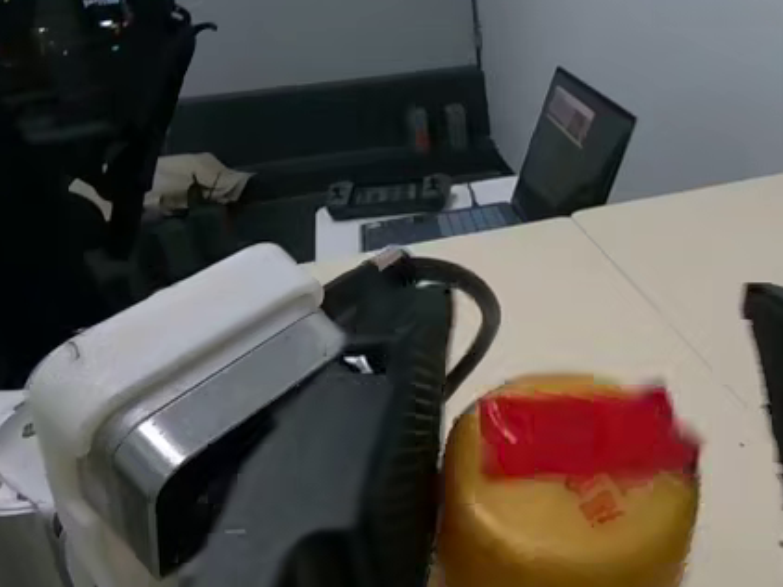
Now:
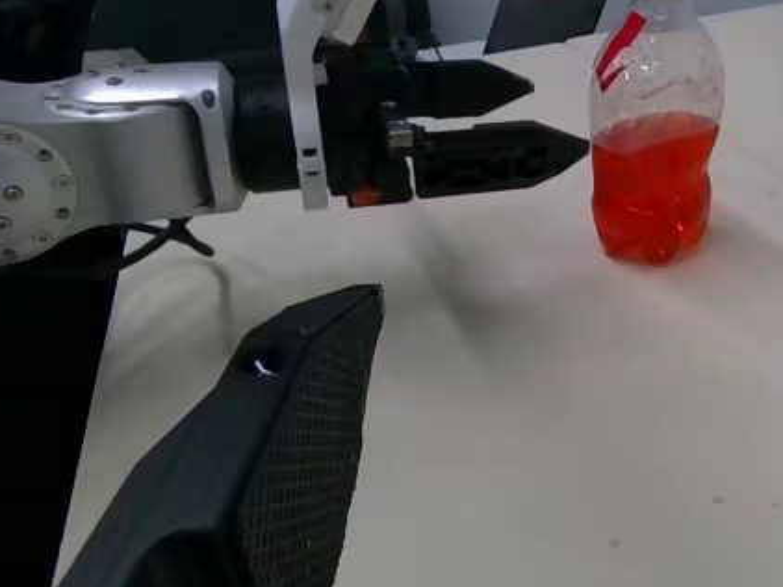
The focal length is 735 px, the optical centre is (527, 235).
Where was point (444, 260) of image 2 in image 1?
hidden
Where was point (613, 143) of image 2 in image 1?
hidden
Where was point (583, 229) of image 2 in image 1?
hidden
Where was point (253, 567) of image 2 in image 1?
on the gripper
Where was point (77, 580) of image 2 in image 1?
on the gripper
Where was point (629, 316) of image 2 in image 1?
out of view
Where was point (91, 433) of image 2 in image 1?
out of view
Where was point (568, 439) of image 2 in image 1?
out of view
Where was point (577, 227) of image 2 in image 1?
hidden
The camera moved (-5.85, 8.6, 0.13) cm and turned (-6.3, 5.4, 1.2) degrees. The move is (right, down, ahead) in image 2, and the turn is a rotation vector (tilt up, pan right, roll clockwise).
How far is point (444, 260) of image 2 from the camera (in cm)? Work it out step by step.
In image 1: hidden, so can't triangulate
Depth ≈ 38.5 cm
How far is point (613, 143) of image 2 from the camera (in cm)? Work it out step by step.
In image 1: hidden, so can't triangulate
Depth ≈ 33.8 cm
